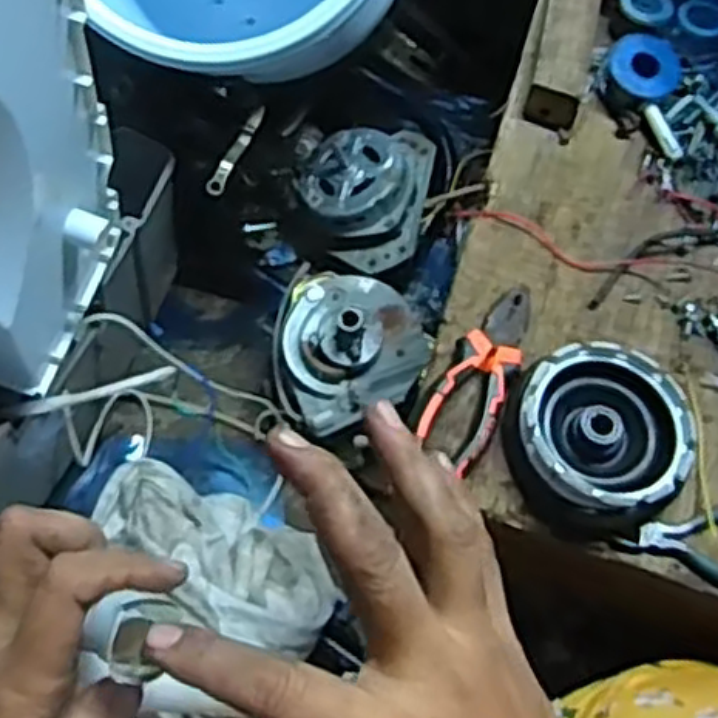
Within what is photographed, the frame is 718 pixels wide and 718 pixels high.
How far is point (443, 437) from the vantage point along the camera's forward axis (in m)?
0.61

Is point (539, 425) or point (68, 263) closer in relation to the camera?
point (539, 425)

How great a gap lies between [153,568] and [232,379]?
65.0 centimetres

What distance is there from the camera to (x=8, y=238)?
1.835 feet

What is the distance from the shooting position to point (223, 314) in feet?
3.26

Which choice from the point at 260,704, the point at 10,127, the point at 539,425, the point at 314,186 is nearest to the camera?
the point at 260,704

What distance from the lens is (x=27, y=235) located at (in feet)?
1.87

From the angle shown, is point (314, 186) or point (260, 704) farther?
point (314, 186)

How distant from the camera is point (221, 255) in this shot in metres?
0.94

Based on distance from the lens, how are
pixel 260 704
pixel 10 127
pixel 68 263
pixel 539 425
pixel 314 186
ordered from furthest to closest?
pixel 314 186 > pixel 68 263 > pixel 539 425 > pixel 10 127 > pixel 260 704

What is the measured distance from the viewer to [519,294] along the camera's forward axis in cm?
64.5

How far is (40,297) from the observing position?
2.097 feet

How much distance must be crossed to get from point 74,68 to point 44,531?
0.31 m

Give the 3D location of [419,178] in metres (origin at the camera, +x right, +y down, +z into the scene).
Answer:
(0.062, -0.187, 0.985)

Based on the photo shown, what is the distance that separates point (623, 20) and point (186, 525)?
536 millimetres

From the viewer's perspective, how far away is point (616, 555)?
595 mm

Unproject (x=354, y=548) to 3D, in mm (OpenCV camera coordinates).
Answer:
(-2, 55, 291)

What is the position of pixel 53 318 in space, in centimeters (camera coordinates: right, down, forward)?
(-21.5, -2.9, 67.3)

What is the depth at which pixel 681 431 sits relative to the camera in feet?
1.93

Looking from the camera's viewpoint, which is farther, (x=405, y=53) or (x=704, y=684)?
(x=405, y=53)

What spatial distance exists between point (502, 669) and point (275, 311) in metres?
0.68

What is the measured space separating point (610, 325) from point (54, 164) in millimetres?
372

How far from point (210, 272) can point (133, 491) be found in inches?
9.24
